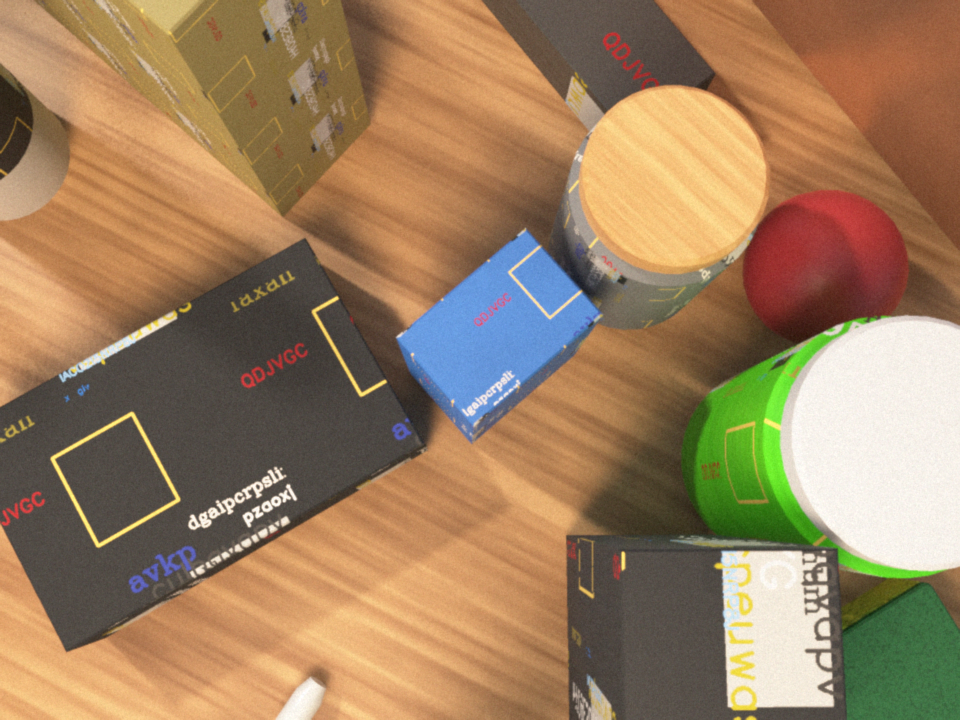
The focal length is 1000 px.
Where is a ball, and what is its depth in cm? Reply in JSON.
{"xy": [824, 264], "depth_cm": 39.5}
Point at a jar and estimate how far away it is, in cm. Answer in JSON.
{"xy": [840, 447], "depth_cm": 30.0}
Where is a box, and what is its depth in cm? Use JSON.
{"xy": [498, 335], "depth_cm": 35.4}
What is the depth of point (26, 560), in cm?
39.3
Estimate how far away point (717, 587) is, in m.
0.288
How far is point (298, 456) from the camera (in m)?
0.400
